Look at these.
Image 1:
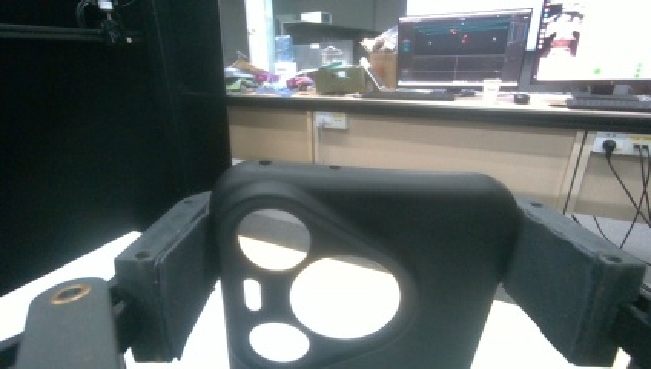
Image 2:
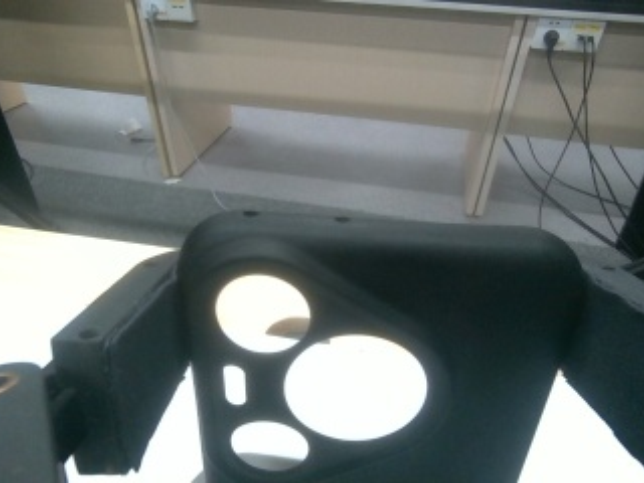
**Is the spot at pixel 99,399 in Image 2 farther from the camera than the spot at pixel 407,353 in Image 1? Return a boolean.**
False

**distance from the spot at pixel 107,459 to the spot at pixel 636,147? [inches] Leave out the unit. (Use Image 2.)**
64.8

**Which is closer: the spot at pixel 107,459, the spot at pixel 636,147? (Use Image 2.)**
spot at pixel 107,459

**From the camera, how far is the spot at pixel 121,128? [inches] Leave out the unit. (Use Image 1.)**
52.9

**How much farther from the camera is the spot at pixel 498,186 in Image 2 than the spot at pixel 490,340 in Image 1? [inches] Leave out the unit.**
54.5

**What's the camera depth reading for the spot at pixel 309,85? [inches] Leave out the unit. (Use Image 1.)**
77.9

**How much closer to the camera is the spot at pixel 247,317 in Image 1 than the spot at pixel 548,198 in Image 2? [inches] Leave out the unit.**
62.6

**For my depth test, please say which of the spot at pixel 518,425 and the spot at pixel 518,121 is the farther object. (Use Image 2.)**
spot at pixel 518,121

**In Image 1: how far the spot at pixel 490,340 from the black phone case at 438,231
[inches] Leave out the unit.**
14.5

